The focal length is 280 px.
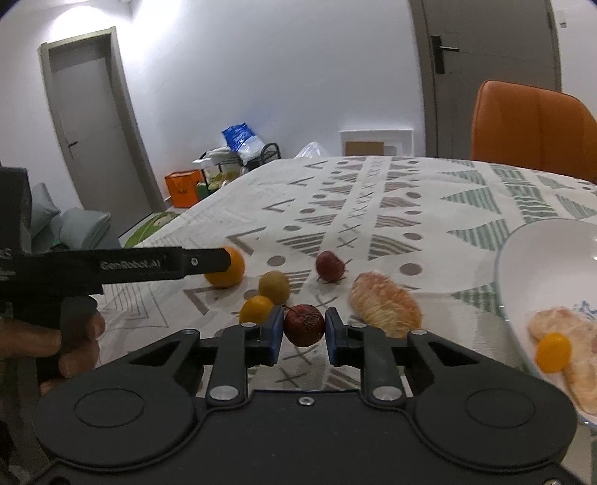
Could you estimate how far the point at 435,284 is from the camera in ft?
0.654

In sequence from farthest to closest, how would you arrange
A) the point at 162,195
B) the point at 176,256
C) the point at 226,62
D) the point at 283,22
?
the point at 162,195, the point at 226,62, the point at 283,22, the point at 176,256

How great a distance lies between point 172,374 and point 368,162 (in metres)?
0.457

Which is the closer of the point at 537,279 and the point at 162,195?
the point at 537,279

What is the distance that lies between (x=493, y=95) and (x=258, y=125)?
1631mm

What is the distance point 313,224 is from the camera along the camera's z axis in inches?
11.83

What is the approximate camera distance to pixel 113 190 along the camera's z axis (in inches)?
81.18

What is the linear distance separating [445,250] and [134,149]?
8.905 ft

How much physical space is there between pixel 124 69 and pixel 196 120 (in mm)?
978

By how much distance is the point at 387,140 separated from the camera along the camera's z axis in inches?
59.82

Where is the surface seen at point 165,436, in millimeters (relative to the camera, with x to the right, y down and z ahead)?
(-27, 36, 39)

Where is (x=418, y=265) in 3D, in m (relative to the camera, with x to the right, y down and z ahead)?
(0.094, 0.015, 0.222)

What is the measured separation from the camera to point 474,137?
19.98 inches

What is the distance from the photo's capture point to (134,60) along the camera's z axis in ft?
5.795

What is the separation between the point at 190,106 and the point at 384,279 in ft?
7.607

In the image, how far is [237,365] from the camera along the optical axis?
2.68 inches

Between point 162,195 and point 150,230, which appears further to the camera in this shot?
point 162,195

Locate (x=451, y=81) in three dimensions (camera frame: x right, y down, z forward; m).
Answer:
(0.794, -0.904, 1.175)

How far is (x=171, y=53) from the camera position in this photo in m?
1.669

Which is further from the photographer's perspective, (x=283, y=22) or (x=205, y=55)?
(x=205, y=55)

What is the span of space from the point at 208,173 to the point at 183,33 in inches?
47.73

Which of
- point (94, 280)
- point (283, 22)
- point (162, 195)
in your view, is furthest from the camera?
point (162, 195)

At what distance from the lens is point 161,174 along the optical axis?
2.416 m
